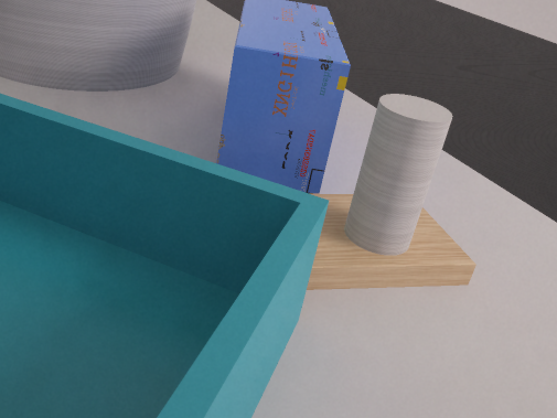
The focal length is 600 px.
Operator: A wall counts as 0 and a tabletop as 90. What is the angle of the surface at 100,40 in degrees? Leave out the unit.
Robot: 7
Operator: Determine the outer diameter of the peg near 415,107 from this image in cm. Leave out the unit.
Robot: 3
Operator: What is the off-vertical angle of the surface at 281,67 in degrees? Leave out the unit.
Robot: 0
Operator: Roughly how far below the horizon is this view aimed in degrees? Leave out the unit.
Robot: 30
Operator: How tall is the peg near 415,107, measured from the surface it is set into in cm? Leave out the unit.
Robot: 7
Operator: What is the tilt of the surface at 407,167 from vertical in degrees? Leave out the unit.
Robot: 0
